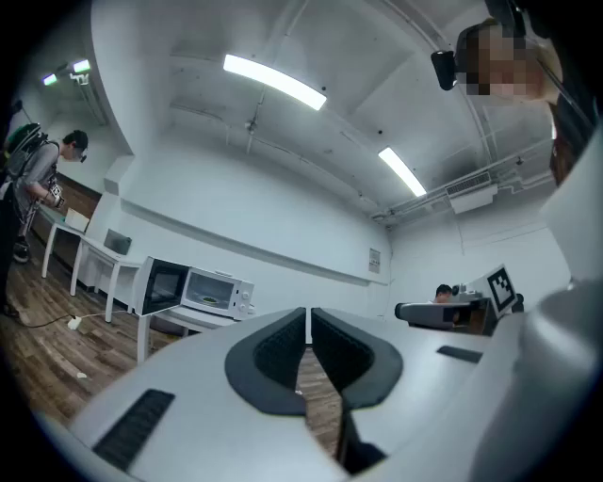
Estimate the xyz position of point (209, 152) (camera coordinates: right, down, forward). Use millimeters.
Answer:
(-1581, -1500, 1922)

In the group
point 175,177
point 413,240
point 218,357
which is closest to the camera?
point 218,357

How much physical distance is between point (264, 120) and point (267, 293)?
2733 millimetres

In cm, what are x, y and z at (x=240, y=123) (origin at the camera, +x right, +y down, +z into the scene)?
(-100.8, -188.9, 180.5)

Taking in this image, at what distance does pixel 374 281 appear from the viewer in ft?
9.716

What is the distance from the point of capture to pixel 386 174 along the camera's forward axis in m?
2.359

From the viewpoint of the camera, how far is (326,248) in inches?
100.21

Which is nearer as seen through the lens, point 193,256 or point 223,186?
point 193,256

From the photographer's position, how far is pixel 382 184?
2587mm

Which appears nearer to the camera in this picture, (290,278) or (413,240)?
(290,278)

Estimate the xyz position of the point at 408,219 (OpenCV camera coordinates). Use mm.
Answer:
(2686, -530, 3138)

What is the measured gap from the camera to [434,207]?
2.555 m

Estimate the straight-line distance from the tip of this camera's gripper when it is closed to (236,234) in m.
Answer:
2.058

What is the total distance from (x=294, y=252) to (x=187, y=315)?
5.786ft

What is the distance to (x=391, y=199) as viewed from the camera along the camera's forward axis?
2.886 meters

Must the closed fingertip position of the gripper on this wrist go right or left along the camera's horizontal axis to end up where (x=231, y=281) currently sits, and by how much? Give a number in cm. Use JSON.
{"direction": "left", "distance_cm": 45.3}

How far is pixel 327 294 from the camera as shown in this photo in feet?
8.065

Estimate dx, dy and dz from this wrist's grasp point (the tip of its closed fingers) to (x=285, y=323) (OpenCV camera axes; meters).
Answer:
(-0.020, 0.001, -0.025)

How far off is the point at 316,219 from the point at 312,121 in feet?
5.350

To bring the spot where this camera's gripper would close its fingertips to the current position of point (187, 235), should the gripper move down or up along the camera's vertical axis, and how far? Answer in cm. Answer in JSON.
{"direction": "up", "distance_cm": 12.0}

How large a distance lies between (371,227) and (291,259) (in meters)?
2.217

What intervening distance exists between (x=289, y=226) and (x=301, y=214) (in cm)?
32.7

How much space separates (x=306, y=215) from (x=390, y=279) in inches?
106.00

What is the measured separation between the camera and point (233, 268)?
190.2cm

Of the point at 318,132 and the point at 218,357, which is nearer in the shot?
the point at 218,357

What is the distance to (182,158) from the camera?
1.697 m

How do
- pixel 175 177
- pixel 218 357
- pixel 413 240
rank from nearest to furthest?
pixel 218 357 < pixel 175 177 < pixel 413 240
